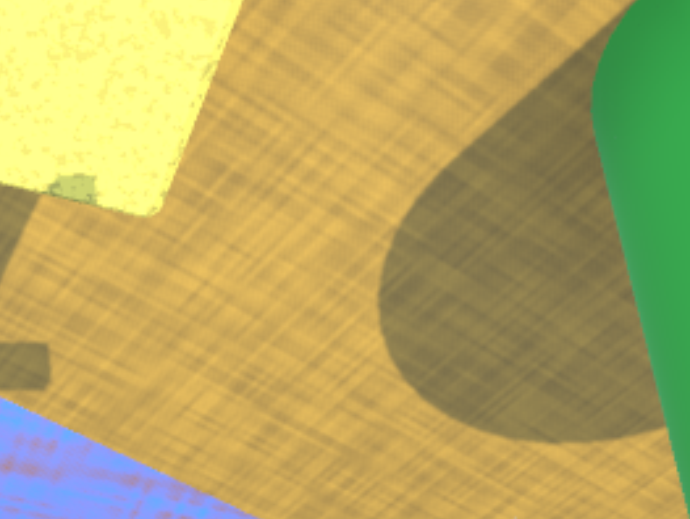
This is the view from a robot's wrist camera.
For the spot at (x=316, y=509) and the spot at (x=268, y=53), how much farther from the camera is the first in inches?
3.3
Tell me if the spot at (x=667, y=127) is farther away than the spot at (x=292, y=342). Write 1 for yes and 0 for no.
0
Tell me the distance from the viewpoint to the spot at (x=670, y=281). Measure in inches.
8.2
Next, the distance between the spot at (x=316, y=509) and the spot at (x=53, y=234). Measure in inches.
4.2
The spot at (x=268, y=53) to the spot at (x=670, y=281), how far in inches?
3.4
